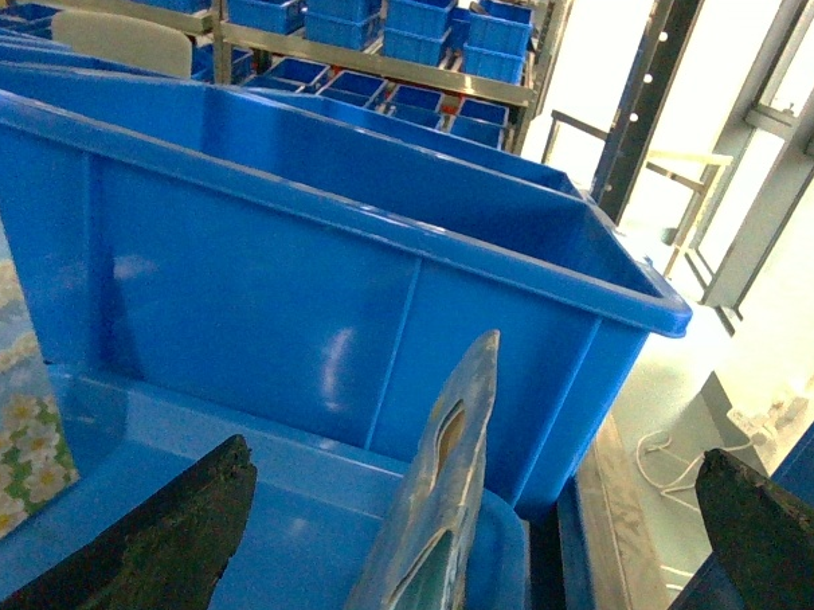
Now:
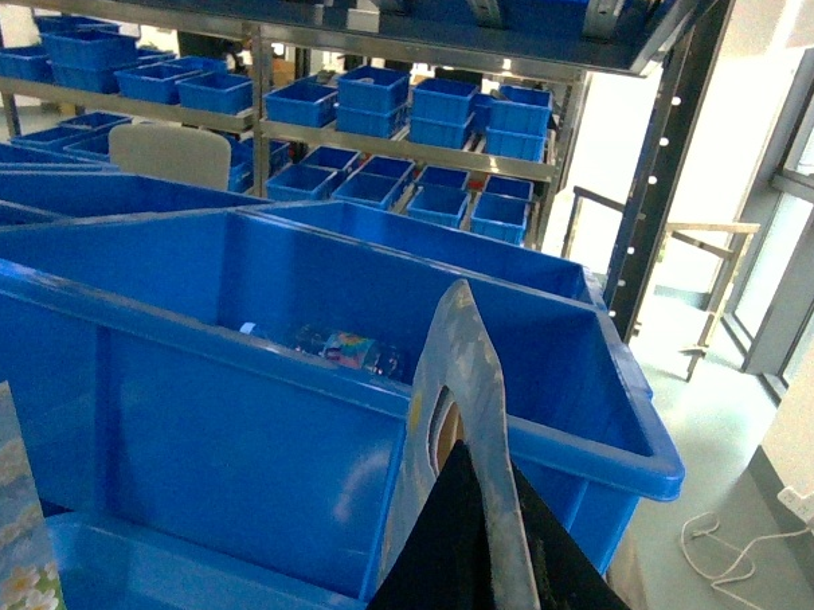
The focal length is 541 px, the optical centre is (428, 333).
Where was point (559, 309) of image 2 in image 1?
[550, 202]
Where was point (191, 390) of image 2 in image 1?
[191, 228]
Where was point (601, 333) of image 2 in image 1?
[594, 219]
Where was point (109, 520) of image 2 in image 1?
[101, 373]
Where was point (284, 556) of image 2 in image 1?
[285, 407]
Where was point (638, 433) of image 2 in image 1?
[645, 284]
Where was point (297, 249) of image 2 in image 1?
[281, 129]
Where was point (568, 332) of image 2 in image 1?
[557, 225]
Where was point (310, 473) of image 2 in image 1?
[317, 318]
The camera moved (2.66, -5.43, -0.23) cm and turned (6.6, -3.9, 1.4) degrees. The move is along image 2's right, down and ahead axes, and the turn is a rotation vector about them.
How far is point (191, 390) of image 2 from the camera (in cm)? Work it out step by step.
Same point in image 1: (191, 228)
Lens distortion: small
With the camera's turn undone = (191, 228) rotated by (-6.6, 3.9, -1.4) degrees = (235, 299)
Shift in y = 299 - 390 = -91 px
Pixels from centre = 299 - 333 = -34 px
Depth = (focal length * move down - pixels from centre * move ahead) / shift = (541 * (-5.43) - (-34) * (-0.23)) / (-91) = (-2937.63 - 7.82) / (-91) = -2945.45 / (-91) = 32.4 cm
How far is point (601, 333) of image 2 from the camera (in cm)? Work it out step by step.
Same point in image 1: (594, 219)
Lens distortion: small
With the camera's turn undone = (594, 219) rotated by (-6.6, 3.9, -1.4) degrees = (630, 276)
Shift in y = 276 - 333 = -57 px
Pixels from centre = 276 - 333 = -57 px
Depth = (focal length * move down - pixels from centre * move ahead) / shift = (541 * (-5.43) - (-57) * (-0.23)) / (-57) = (-2937.63 - 13.11) / (-57) = -2950.74 / (-57) = 51.8 cm
